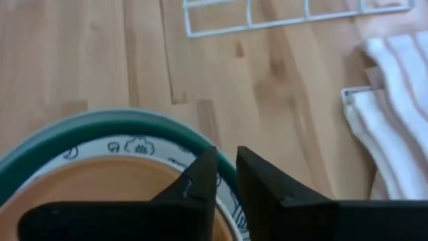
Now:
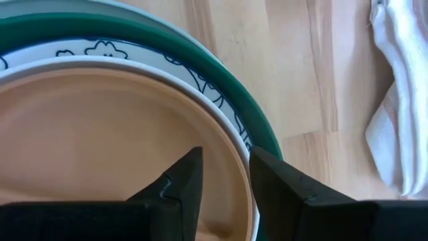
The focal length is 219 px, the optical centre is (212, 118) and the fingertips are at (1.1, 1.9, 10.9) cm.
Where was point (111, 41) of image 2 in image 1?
[144, 136]
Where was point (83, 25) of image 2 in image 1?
[128, 126]
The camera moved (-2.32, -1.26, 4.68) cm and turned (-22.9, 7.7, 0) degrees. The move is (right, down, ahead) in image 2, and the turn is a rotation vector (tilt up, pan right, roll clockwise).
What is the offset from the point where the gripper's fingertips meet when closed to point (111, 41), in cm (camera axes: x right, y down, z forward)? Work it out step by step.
In image 1: (144, 136)
Lens distortion: small
With the camera's turn undone = (144, 136) rotated by (22.9, -7.7, 0) degrees = (105, 44)
Shift in x = 105 - 111 = -6 px, too small to triangulate
Depth ≈ 11.6 cm
Right of the camera = (x - centre x) * depth / focal length = (111 - 212) * 11.6 / 219 = -5.3 cm
Down from the camera = (y - centre y) * depth / focal length = (41 - 118) * 11.6 / 219 = -4.1 cm
Offset = (right, down, depth) - fingertips = (-5.3, -4.1, 11.6) - (1.1, 1.9, 10.9) = (-6.4, -6.0, 0.7) cm
Between the fingers? no
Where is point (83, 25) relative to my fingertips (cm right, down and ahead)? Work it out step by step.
In image 1: (128, 126)
Lens distortion: small
With the camera's turn undone = (128, 126) rotated by (22.9, -7.7, 0) degrees = (84, 32)
Shift in y = 32 - 25 = 7 px, too small to triangulate
Depth ≈ 11.1 cm
Right of the camera = (x - centre x) * depth / focal length = (83 - 212) * 11.1 / 219 = -6.5 cm
Down from the camera = (y - centre y) * depth / focal length = (25 - 118) * 11.1 / 219 = -4.7 cm
Offset = (right, down, depth) - fingertips = (-6.5, -4.7, 11.1) - (1.1, 1.9, 10.9) = (-7.6, -6.6, 0.2) cm
Between the fingers? no
